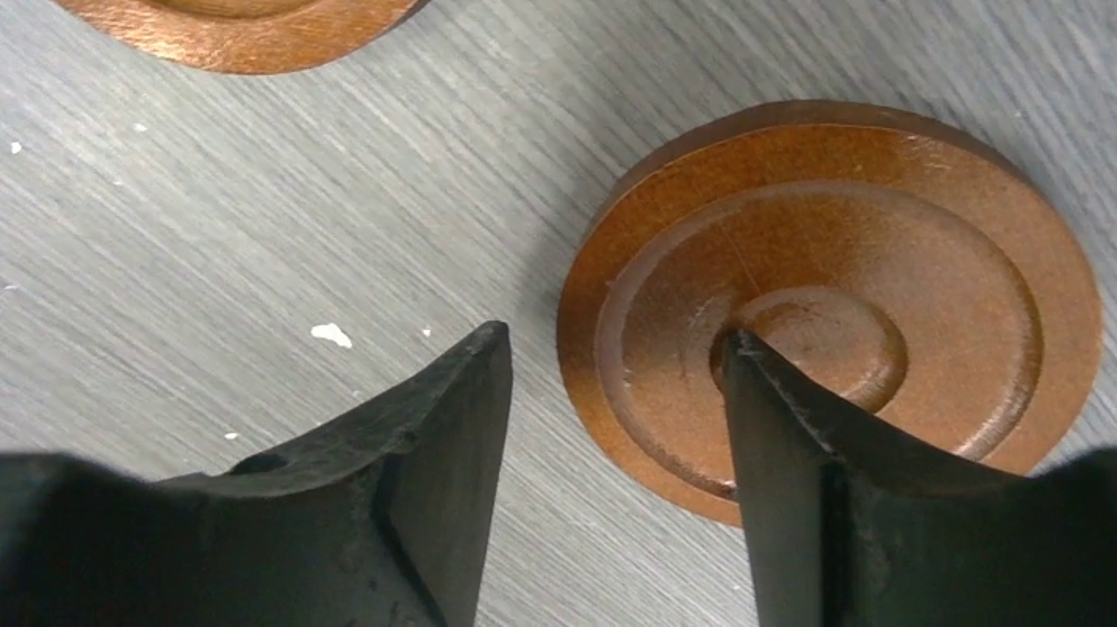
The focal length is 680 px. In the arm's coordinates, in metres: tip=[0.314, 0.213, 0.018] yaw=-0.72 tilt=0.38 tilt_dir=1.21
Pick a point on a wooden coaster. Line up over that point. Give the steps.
Wooden coaster: at (823, 224)
Spot straight below the gripper: (614, 341)
Offset right in the picture ~ 0.040 m
Offset up in the picture ~ 0.034 m
Picture right, in the arm's axes = (cos(yaw), sin(yaw)) = (cos(-0.72), sin(-0.72)) = (0.752, -0.659)
Picture up, in the arm's axes = (-sin(yaw), cos(yaw)) = (0.659, 0.752)
Move = offset right * picture right + offset up * picture up = 0.040 * (0.752, -0.659) + 0.034 * (0.659, 0.752) = (0.052, -0.001) m
Target = tip + move = (0.314, 0.213) + (0.052, -0.001) = (0.366, 0.212) m
Distance to move = sqrt(0.052**2 + (-0.001)**2) = 0.052 m
Lined up before the move (within 0.02 m)? 0.052 >= 0.02, so no
